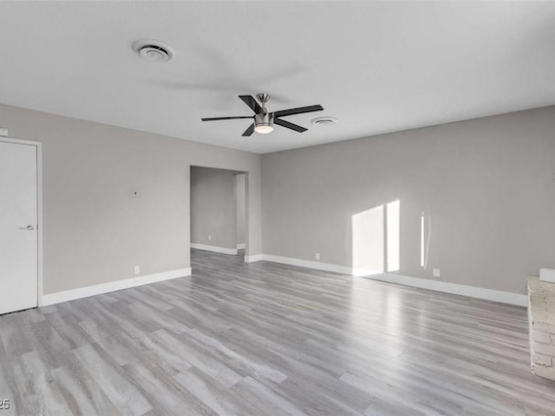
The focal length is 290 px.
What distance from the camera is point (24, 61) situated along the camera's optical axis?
2.43 m

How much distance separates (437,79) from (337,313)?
2823 mm

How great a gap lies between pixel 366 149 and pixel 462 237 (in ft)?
6.97

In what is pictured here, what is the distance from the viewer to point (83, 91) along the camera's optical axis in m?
3.10

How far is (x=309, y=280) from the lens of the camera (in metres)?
5.16

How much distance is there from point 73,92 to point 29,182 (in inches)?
58.1

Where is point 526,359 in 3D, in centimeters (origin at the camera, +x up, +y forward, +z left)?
(-131, 255, -214)

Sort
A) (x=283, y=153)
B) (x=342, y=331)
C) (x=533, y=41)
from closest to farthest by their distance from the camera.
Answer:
(x=533, y=41)
(x=342, y=331)
(x=283, y=153)

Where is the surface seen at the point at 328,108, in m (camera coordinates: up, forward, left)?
(1.30, 3.76, -0.66)

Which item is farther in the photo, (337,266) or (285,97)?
(337,266)

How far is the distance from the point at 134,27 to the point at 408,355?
347cm

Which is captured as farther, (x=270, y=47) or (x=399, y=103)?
(x=399, y=103)

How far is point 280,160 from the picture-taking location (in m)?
6.69

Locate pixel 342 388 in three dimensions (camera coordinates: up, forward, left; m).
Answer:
(-1.34, 2.14, -0.48)

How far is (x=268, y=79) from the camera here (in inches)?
113

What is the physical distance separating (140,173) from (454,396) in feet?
16.1

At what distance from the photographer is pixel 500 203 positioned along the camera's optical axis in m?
4.09

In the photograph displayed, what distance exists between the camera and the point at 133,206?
15.4 feet

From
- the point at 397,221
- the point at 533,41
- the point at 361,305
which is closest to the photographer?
the point at 533,41

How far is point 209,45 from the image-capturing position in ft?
7.34

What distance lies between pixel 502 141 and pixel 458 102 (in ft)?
3.58

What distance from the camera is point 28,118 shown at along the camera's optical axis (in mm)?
3651
